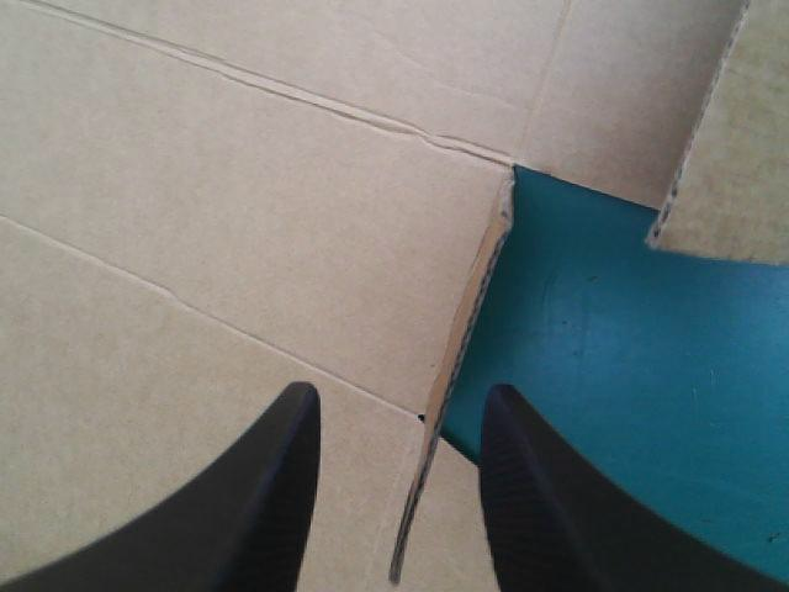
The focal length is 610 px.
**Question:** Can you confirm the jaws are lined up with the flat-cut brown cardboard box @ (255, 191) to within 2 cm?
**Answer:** no

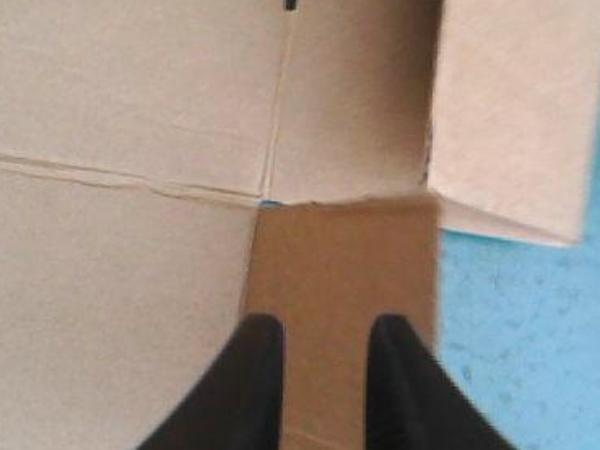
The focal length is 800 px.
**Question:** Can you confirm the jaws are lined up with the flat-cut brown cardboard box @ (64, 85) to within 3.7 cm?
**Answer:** no

